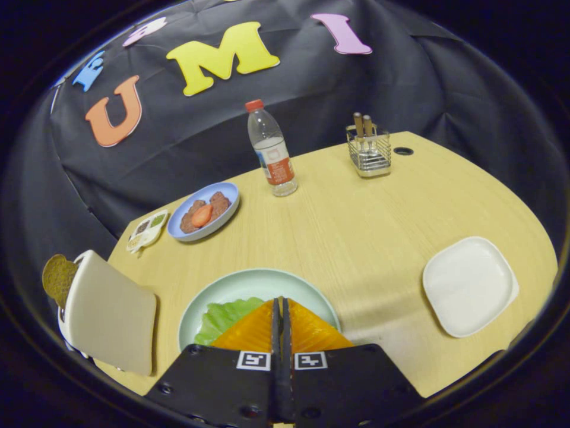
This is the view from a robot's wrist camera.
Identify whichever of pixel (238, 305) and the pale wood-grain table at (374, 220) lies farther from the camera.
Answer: pale wood-grain table at (374, 220)
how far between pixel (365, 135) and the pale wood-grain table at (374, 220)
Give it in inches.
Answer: 7.0
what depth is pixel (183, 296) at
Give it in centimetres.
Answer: 25.9
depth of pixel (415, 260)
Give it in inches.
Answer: 7.6
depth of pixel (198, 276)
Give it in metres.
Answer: 0.293
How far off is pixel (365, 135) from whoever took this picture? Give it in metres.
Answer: 0.300
